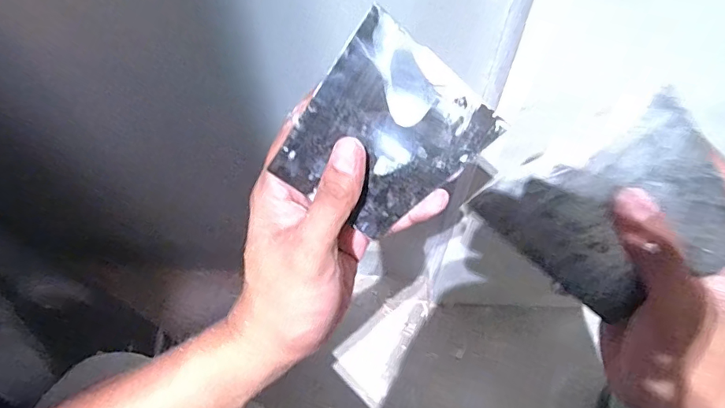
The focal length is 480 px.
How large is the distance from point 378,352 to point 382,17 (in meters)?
0.715

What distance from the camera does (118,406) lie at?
0.888ft

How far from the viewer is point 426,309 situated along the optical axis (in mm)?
885

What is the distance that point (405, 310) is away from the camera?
88.2 cm

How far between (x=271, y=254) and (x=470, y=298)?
69.7 centimetres

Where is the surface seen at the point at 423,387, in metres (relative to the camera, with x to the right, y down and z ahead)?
(0.104, 0.314, 0.836)

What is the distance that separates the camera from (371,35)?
0.229 metres

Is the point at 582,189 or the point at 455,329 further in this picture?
the point at 455,329

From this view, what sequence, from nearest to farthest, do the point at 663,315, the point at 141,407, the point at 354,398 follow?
the point at 663,315 → the point at 141,407 → the point at 354,398

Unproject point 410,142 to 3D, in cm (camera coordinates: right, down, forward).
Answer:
(2.6, -3.3, 25.9)

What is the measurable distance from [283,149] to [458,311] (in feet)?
2.315

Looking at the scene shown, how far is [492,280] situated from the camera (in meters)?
0.887

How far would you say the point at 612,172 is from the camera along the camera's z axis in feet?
0.800

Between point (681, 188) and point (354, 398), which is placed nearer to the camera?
point (681, 188)

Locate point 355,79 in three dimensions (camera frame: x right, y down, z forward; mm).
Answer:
(-4, -62, 237)

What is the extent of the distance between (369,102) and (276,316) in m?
0.121

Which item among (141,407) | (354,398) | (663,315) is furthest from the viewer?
(354,398)

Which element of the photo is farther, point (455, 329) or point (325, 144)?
point (455, 329)

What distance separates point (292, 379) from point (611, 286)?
65.6 cm

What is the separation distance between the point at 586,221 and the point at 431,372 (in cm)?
65.7

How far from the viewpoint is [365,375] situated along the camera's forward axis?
2.733 feet

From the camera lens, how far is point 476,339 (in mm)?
870

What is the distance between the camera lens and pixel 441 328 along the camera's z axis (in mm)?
875
